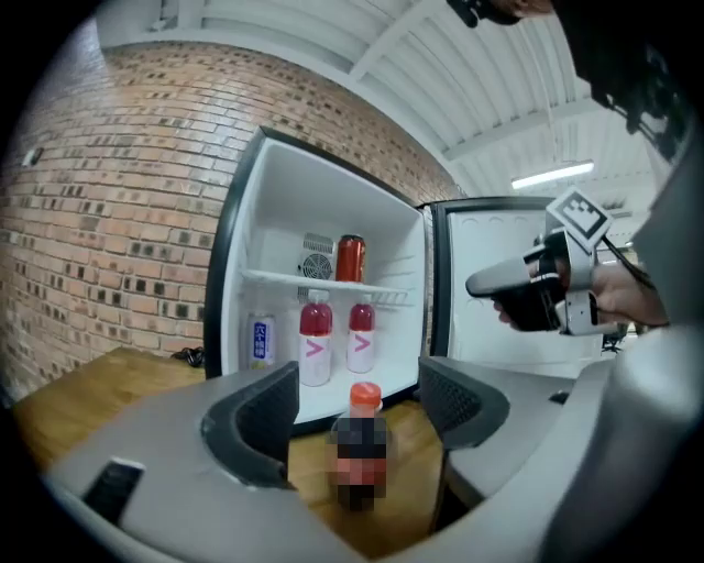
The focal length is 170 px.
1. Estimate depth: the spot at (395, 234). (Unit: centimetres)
45.2 centimetres, roughly.
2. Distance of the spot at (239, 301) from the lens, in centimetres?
The camera is 23.7 centimetres from the spot at (239, 301).
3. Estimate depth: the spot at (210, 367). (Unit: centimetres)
About 14.5 centimetres.
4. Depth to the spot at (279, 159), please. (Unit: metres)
About 0.229 metres.
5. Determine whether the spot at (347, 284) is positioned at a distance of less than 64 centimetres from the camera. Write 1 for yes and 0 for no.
1
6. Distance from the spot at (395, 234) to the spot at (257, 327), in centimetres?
Looks like 40.2 centimetres.
